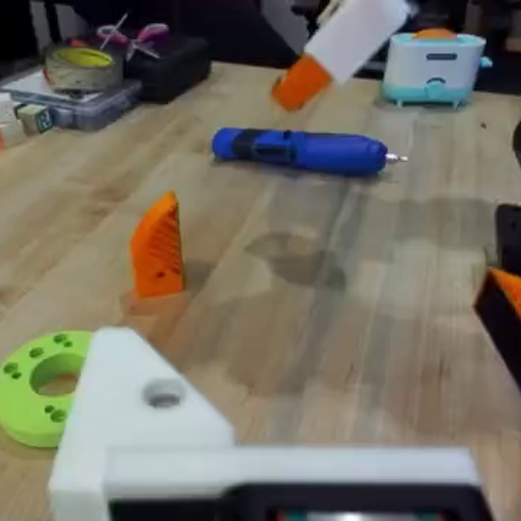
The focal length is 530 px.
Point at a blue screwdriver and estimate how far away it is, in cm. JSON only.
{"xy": [345, 154], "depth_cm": 59.4}
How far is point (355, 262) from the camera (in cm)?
48.4
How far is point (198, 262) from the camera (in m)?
0.48
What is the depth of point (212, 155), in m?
0.66
